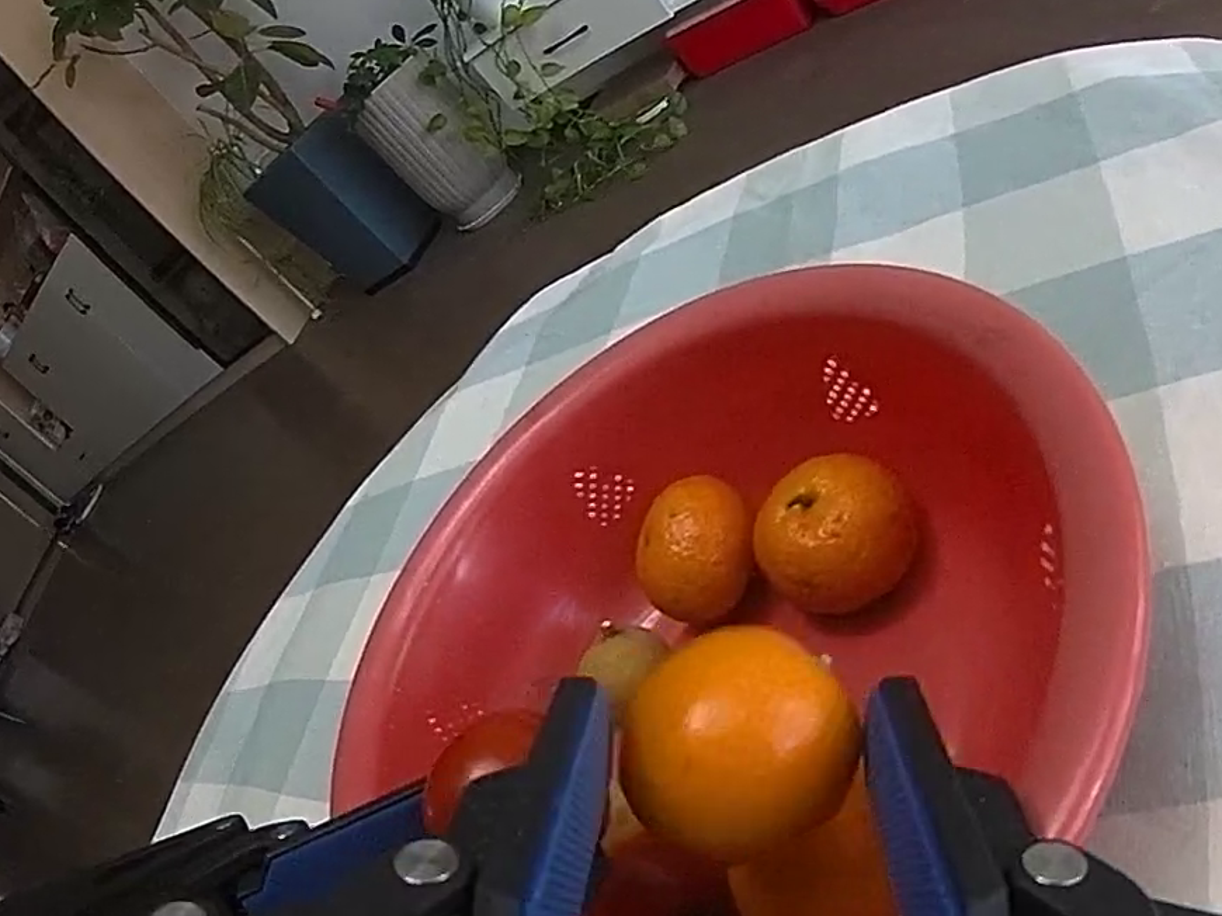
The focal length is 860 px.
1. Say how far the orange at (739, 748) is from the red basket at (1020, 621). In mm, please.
83 mm
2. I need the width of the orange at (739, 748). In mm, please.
35 mm
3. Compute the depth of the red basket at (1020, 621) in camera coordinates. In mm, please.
173 mm
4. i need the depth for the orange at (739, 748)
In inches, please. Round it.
5 in
